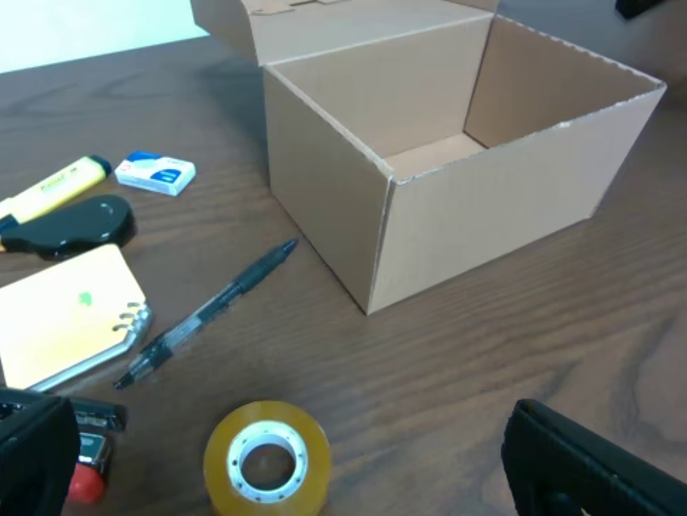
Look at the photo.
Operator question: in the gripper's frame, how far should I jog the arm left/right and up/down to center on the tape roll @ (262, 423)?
0.011 metres left, then 0.090 metres down.

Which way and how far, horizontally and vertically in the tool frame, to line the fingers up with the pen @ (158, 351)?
0.070 metres left, then 0.085 metres down.

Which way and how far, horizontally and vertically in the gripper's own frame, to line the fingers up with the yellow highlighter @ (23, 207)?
0.189 metres left, then 0.040 metres down.

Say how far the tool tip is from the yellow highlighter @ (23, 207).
Around 0.310 metres.

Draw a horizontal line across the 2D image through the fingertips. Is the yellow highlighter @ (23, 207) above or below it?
Above.

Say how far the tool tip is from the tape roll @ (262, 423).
Around 0.126 metres.

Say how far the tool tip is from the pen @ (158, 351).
Around 0.174 metres.

